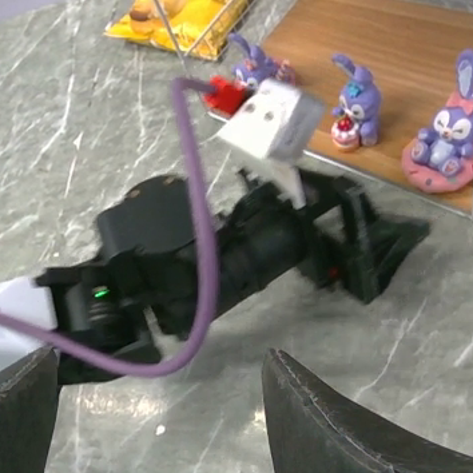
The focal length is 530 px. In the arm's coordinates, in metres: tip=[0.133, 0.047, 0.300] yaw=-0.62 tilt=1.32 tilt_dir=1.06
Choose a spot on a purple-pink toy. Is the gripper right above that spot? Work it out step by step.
Purple-pink toy: pixel (257, 66)
Where the gripper would land: (332, 470)
Error right in the image ~ -0.016 m
Error up in the image ~ 0.358 m
Image right, in the arm's axes = (cos(yaw), sin(yaw)) = (cos(-0.62), sin(-0.62)) = (0.814, -0.581)
Image up, in the arm's axes = (-sin(yaw), cos(yaw)) = (0.581, 0.814)
Move = error right * image right + error up * image up = -0.016 * (0.814, -0.581) + 0.358 * (0.581, 0.814) = (0.195, 0.301) m
Target = tip + move = (0.133, 0.047) + (0.195, 0.301) = (0.328, 0.348) m
Length of the move = sqrt(0.195**2 + 0.301**2) = 0.359 m
Lined up (within 0.02 m)? 0.359 >= 0.02, so no
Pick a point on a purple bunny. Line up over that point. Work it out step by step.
Purple bunny: pixel (361, 98)
Where the gripper would land: (332, 470)
Error right in the image ~ 0.068 m
Error up in the image ~ 0.288 m
Image right, in the arm's axes = (cos(yaw), sin(yaw)) = (cos(-0.62), sin(-0.62)) = (0.814, -0.581)
Image up, in the arm's axes = (-sin(yaw), cos(yaw)) = (0.581, 0.814)
Move = error right * image right + error up * image up = 0.068 * (0.814, -0.581) + 0.288 * (0.581, 0.814) = (0.223, 0.195) m
Target = tip + move = (0.133, 0.047) + (0.223, 0.195) = (0.356, 0.242) m
Length of the move = sqrt(0.223**2 + 0.195**2) = 0.296 m
Lined up already (within 0.02 m)? 0.296 >= 0.02, so no
